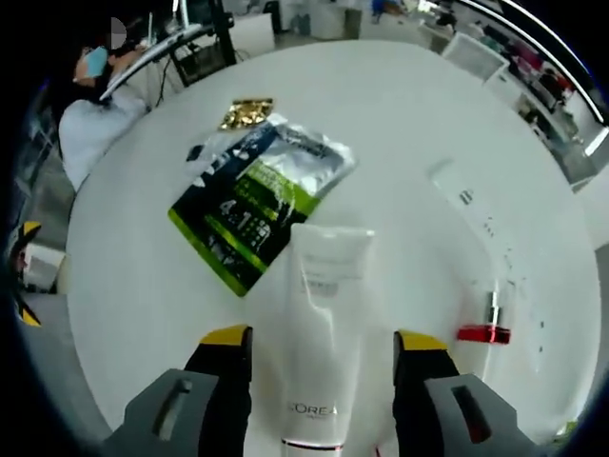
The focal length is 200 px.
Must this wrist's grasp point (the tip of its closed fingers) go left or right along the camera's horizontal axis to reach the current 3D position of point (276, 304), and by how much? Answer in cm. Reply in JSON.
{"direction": "left", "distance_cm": 3.9}

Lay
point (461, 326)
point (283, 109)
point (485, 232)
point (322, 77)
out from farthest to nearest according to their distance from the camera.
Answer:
1. point (322, 77)
2. point (283, 109)
3. point (485, 232)
4. point (461, 326)

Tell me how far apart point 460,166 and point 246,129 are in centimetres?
24.5

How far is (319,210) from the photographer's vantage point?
15.4 centimetres

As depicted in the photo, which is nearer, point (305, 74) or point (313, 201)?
point (313, 201)

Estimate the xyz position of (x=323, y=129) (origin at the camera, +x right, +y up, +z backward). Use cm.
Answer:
(0.6, 11.4, -18.9)

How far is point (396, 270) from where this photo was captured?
0.14 metres

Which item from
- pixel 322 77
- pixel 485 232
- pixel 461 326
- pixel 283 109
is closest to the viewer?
pixel 461 326

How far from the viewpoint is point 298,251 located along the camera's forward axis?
144mm

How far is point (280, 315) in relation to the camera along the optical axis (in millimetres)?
130

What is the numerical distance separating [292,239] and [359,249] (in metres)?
0.05

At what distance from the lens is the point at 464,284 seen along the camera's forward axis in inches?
5.26

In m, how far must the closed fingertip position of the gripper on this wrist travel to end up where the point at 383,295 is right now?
0.04

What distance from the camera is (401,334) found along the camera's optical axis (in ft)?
0.31

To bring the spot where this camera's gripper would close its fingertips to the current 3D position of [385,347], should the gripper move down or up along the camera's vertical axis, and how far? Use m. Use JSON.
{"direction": "down", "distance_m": 0.021}

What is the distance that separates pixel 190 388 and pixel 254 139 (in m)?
0.21

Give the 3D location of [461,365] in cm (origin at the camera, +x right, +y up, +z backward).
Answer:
(12.0, -10.5, -11.0)

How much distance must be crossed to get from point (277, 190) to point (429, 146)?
0.17 meters

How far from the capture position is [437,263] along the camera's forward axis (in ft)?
0.46

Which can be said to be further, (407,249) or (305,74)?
(305,74)

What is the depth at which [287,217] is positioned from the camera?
0.15 meters

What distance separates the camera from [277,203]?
15.5 centimetres

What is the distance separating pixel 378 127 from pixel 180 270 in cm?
24.3

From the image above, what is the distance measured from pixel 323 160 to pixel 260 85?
0.20 metres

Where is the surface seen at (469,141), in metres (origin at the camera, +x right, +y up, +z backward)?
(0.211, 0.135, -0.195)

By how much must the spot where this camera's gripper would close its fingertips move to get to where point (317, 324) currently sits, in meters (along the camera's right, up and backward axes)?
(-0.011, -0.002, 0.000)

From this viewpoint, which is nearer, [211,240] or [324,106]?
[211,240]
